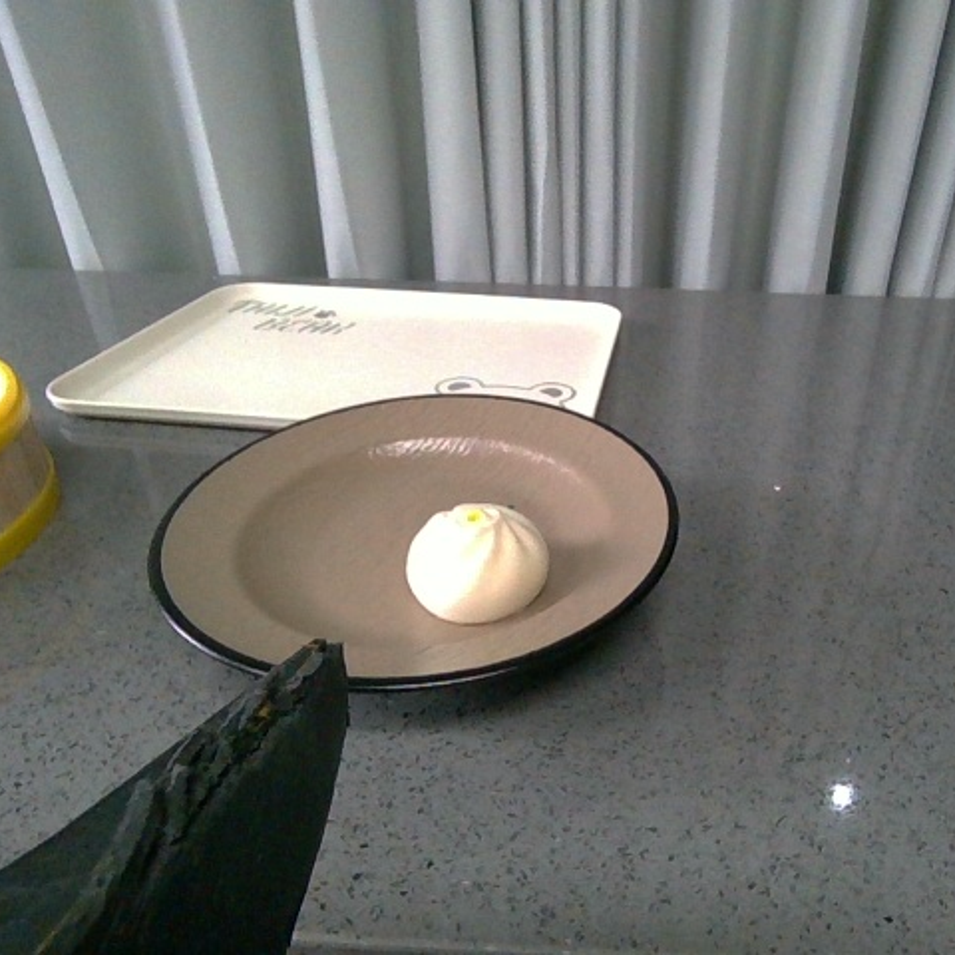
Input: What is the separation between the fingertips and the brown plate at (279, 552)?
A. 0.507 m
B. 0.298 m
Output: B. 0.298 m
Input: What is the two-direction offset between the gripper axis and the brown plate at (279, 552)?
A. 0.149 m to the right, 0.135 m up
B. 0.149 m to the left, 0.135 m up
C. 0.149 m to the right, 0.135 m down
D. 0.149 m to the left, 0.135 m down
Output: D. 0.149 m to the left, 0.135 m down
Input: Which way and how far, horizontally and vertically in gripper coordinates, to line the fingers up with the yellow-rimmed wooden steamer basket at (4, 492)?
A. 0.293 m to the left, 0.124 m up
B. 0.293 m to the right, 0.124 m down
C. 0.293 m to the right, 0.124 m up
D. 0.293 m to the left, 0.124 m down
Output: D. 0.293 m to the left, 0.124 m down
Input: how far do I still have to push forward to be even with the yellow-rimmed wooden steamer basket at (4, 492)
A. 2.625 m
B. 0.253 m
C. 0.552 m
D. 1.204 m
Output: B. 0.253 m
